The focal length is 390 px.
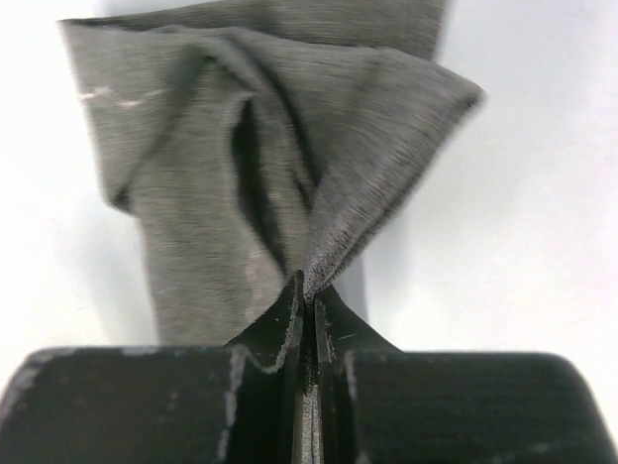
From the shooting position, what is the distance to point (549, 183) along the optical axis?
14.9 centimetres

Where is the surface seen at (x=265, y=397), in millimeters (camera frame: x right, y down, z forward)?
(-5, 20, 46)

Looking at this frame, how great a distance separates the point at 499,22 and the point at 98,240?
0.757 feet

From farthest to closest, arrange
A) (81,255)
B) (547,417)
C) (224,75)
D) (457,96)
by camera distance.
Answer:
(81,255)
(224,75)
(457,96)
(547,417)

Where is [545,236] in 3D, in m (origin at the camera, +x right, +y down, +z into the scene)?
(0.098, 0.002, 0.157)

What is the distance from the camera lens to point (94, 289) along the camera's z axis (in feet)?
0.815

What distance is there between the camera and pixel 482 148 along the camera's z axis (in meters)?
0.152

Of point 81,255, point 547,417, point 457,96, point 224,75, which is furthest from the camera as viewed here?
point 81,255

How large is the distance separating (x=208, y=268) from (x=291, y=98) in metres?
0.094

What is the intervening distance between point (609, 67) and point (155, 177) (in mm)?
185

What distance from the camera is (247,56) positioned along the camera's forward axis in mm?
148

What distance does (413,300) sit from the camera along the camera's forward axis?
18.4 centimetres

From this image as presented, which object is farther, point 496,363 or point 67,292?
point 67,292

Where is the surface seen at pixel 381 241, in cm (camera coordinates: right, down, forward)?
(3.4, 0.4, 17.9)

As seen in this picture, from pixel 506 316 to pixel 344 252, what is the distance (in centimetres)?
9.2

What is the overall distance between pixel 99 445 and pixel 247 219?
15.0cm

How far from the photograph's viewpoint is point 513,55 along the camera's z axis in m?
0.139

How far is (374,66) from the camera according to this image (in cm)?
13.5

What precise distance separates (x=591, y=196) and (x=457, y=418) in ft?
0.508

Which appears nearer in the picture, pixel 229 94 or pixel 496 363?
pixel 496 363

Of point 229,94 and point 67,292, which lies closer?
point 229,94

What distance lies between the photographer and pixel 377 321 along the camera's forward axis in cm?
19.4

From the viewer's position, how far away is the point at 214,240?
188 mm
